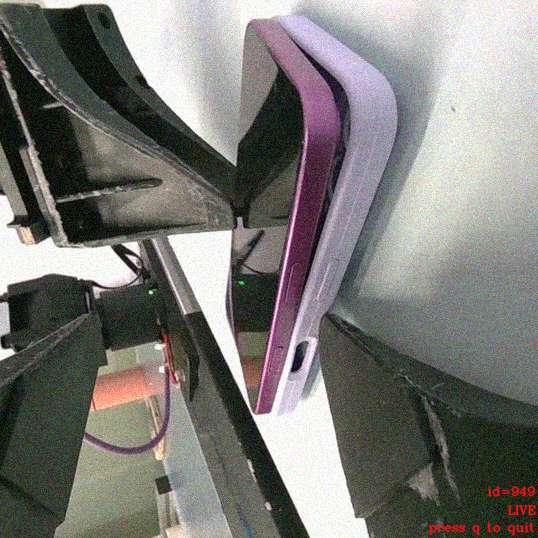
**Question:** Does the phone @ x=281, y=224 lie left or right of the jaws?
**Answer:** Right.

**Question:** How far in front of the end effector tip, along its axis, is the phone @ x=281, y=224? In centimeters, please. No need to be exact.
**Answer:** 1 centimeter.

